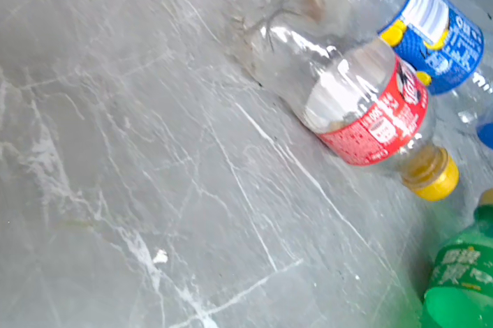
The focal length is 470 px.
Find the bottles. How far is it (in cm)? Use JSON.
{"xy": [366, 124], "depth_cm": 24.8}
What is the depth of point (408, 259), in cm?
31.5
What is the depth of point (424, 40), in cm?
29.4
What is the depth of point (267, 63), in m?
0.250
